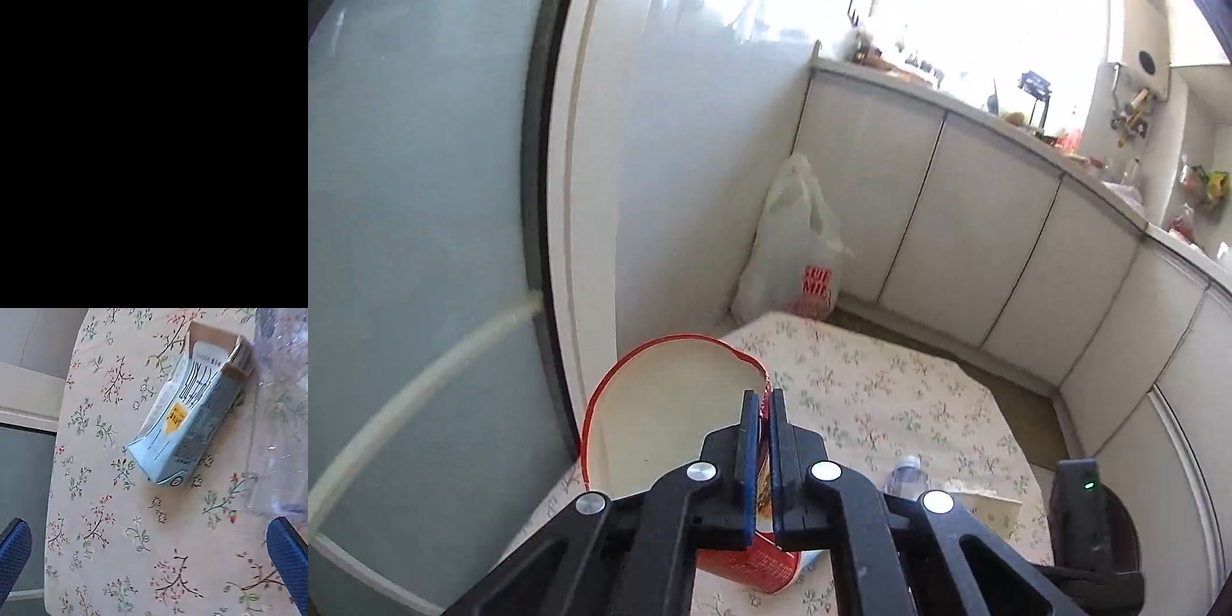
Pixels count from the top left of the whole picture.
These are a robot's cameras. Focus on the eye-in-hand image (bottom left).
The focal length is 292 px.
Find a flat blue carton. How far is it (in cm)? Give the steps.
Position in the image: (189, 416)
Edge pixels: (151, 481), (229, 332)
Apparent size = √((229 - 151)² + (481 - 332)²) = 168 px
True size ≈ 12.0 cm
Depth = focal length · true size / apparent size = 292 · 12.0 / 168 = 20.9 cm
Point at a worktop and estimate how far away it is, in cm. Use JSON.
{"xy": [198, 581], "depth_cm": 20.7}
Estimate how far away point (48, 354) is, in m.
0.510
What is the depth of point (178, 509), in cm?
23.2
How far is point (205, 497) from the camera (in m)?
0.217
